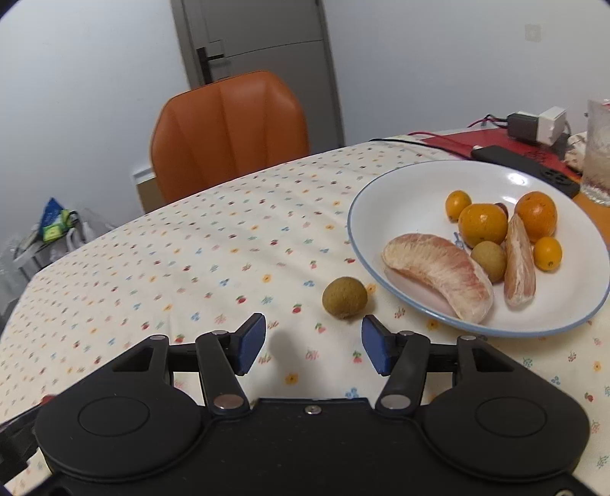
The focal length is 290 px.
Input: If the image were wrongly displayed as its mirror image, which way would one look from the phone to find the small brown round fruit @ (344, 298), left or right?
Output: right
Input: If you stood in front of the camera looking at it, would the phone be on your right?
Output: no
